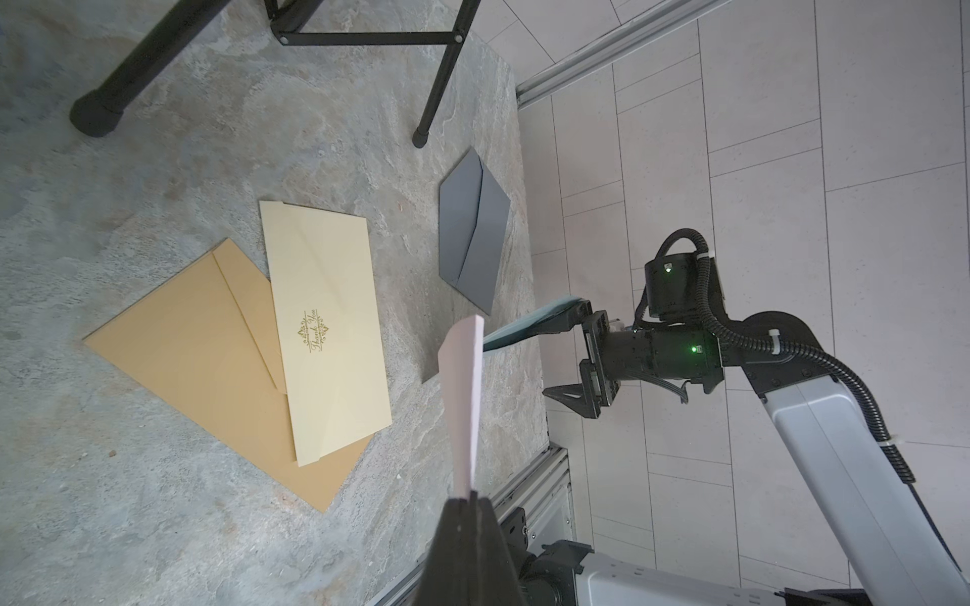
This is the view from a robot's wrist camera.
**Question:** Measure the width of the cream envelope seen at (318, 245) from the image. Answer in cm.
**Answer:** 10.0 cm

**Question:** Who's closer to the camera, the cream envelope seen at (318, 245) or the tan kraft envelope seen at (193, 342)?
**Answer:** The tan kraft envelope

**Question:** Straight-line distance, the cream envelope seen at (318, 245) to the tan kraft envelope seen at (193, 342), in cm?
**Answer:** 12.7 cm

